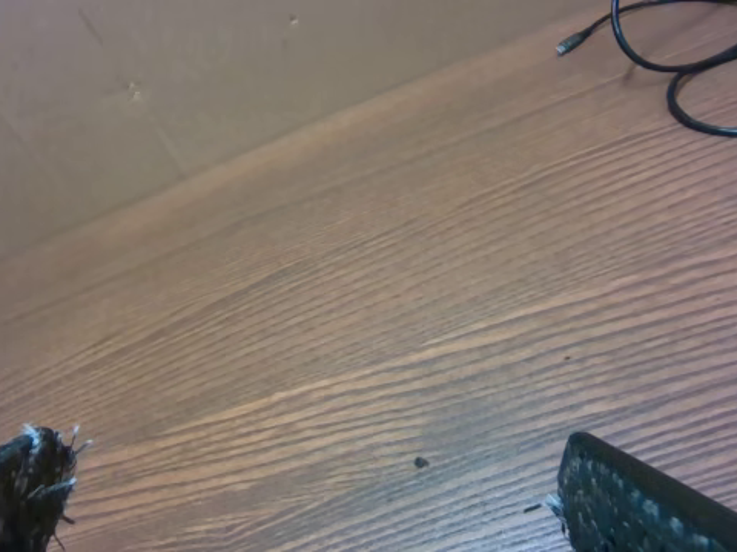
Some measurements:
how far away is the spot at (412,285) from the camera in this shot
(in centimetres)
Looks like 33.2 centimetres.
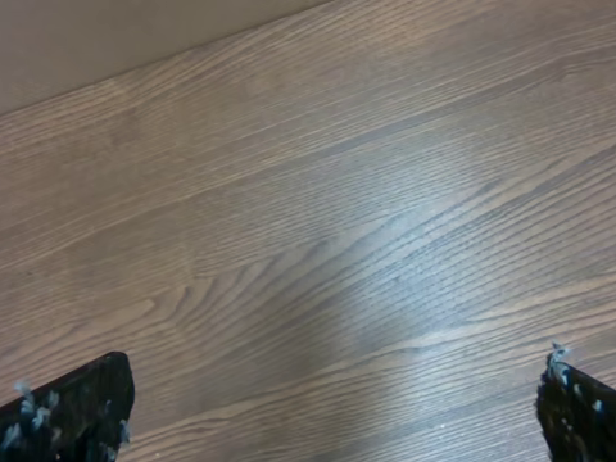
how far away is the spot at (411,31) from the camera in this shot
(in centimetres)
Looks like 45.4 centimetres.
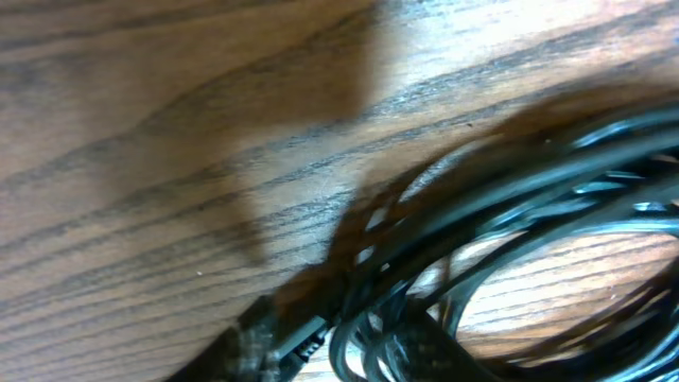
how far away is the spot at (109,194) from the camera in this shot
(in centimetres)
Looks like 8.8 centimetres.
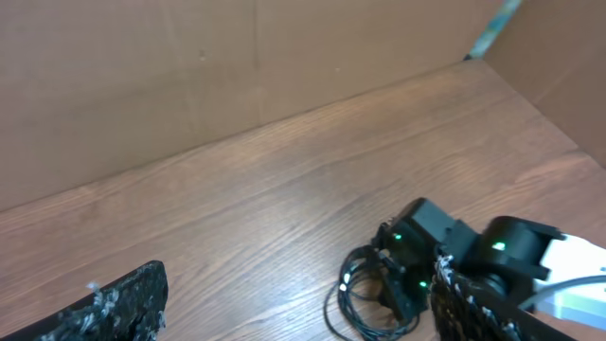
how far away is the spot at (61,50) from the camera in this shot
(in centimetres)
Looks like 41.2 centimetres.
